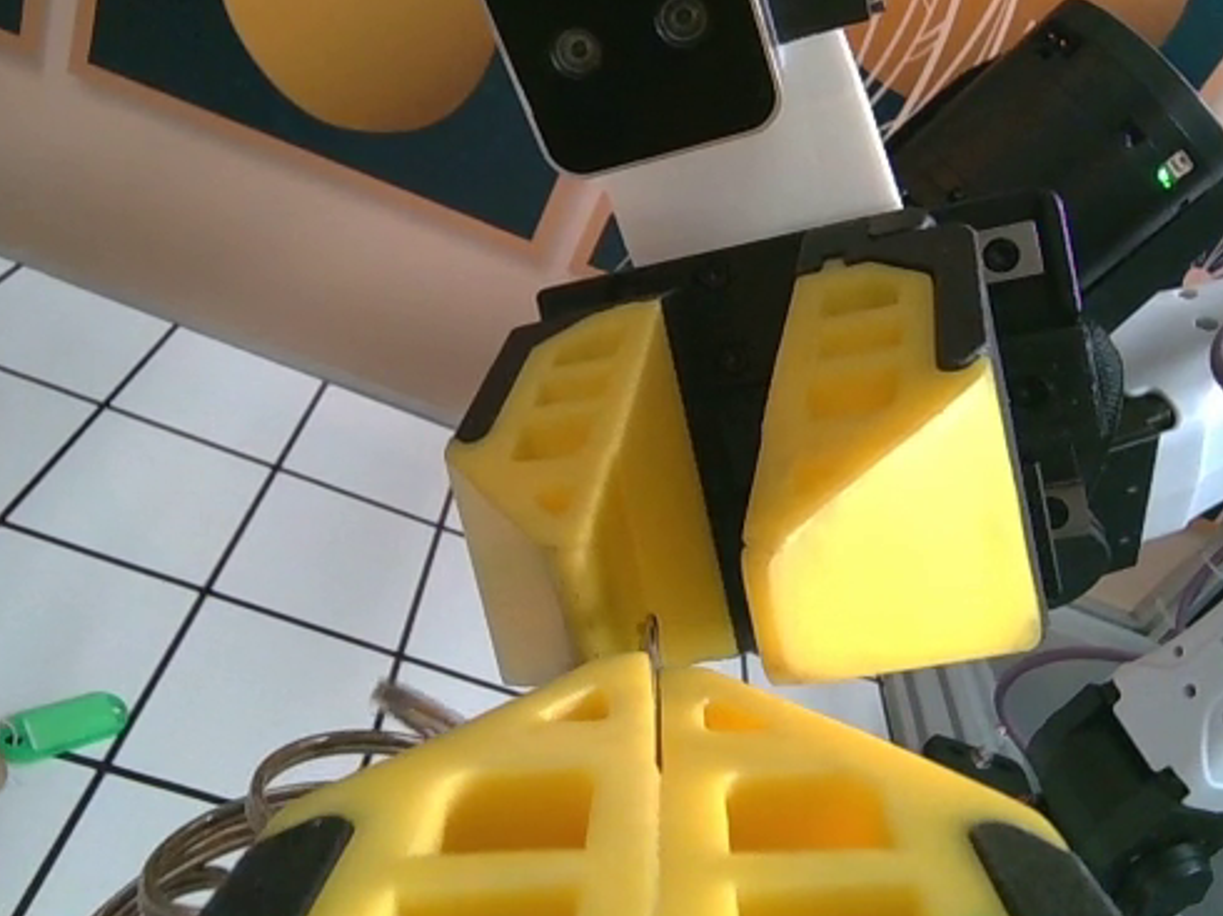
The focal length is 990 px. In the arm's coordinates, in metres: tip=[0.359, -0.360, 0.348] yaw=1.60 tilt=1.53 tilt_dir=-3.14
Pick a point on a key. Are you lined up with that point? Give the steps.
Key: at (58, 725)
Going straight down, the gripper lands: below the picture
Gap right in the picture ≈ -0.122 m
Gap up in the picture ≈ 0.210 m
Picture right, in the arm's axes = (cos(yaw), sin(yaw)) = (cos(1.60), sin(1.60)) = (-0.029, 1.000)
Picture up, in the arm's axes = (-sin(yaw), cos(yaw)) = (-1.000, -0.029)
Move = gap right × picture right + gap up × picture up = -0.122 × (-0.029, 1.000) + 0.210 × (-1.000, -0.029) = (-0.206, -0.128) m
New position = tip + move = (0.359, -0.360) + (-0.206, -0.128) = (0.153, -0.488) m
Length of the move = √((-0.206)² + (-0.128)²) = 0.243 m
Lined up (within 0.02 m)? 0.243 ≥ 0.02, so no
